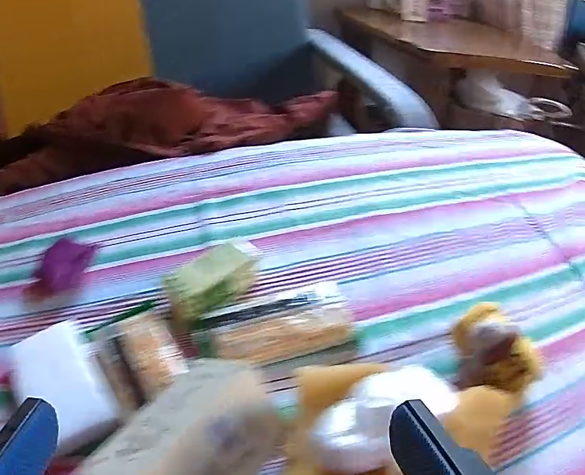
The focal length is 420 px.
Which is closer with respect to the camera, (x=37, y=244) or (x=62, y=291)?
(x=62, y=291)

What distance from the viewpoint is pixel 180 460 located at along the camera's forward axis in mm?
160

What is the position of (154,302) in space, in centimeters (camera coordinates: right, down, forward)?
(-10.2, 4.8, 30.0)

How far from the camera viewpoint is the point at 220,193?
0.425 metres

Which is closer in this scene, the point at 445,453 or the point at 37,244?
the point at 445,453

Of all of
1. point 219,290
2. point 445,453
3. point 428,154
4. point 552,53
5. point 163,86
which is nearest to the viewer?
point 445,453

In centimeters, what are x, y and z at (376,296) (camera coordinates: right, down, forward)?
(6.6, 4.5, 32.2)

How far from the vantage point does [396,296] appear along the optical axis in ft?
1.058

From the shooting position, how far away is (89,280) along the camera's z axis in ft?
1.085

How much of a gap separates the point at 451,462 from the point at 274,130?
556mm

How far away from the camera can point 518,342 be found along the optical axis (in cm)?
22.5

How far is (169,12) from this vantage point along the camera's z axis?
2.706 feet

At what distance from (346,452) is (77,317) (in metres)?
0.242

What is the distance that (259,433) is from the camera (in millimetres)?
191

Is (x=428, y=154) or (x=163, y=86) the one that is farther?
(x=163, y=86)

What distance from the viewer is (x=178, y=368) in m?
0.249

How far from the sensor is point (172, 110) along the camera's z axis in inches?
22.30

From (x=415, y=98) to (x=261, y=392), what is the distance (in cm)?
61.1

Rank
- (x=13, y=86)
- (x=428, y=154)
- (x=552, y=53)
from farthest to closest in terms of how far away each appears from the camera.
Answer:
1. (x=552, y=53)
2. (x=13, y=86)
3. (x=428, y=154)

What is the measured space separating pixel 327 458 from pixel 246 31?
3.056 ft

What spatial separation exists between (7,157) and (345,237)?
0.526 meters

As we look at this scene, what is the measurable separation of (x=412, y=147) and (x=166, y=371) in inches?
15.71

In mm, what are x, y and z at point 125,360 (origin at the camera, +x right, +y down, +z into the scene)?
(-106, 79, 249)
